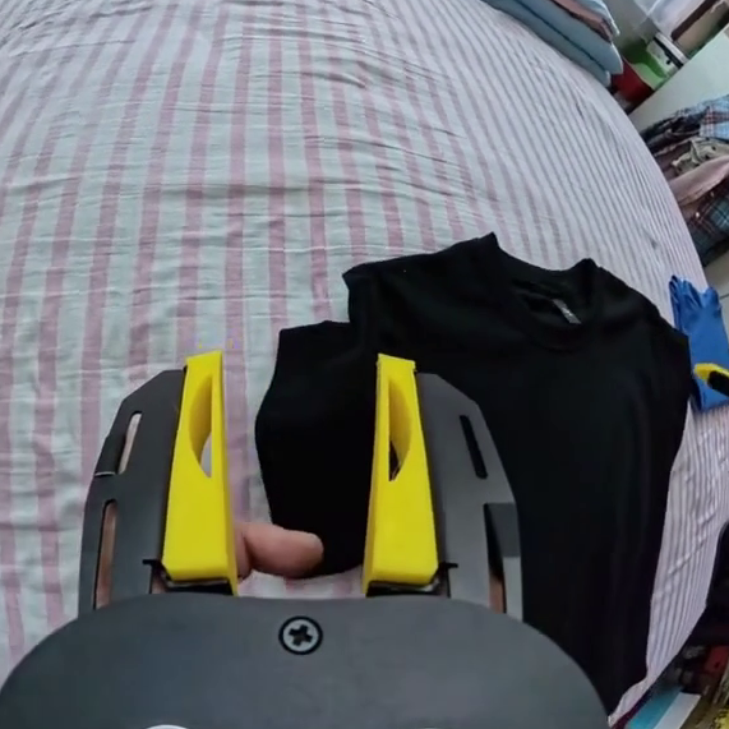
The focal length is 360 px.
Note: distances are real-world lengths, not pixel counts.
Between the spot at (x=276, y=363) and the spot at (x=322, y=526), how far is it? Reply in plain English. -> Taking depth into account, the spot at (x=322, y=526) and the spot at (x=276, y=363) are 0.147 m apart.
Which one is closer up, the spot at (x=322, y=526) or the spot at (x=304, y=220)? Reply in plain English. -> Of the spot at (x=322, y=526) and the spot at (x=304, y=220), the one in front from the camera's view is the spot at (x=322, y=526).
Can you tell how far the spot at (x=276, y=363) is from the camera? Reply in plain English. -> The range from the camera to the spot at (x=276, y=363) is 0.311 m.
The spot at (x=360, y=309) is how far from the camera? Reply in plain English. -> The spot at (x=360, y=309) has a depth from the camera of 0.337 m.
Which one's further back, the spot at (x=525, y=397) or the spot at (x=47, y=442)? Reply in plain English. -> Out of the spot at (x=525, y=397) and the spot at (x=47, y=442), the one further from the camera is the spot at (x=525, y=397).
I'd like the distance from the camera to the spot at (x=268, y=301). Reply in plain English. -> The camera depth at the spot at (x=268, y=301) is 0.326 m.
